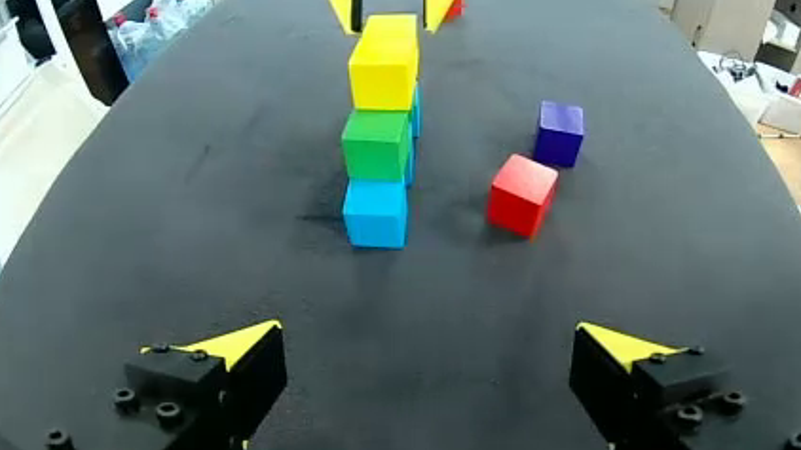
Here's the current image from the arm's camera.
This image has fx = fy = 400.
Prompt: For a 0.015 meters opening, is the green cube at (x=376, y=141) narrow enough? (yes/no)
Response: no

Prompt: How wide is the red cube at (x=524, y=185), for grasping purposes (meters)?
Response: approx. 0.033 meters

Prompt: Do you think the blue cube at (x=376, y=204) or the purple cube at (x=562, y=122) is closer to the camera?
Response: the blue cube

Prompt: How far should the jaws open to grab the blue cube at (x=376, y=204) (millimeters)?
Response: approx. 32 millimeters

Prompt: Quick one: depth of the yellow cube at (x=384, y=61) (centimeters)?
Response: approx. 19.1 centimeters

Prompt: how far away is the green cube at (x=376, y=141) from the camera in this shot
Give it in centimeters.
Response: approx. 19.7 centimeters

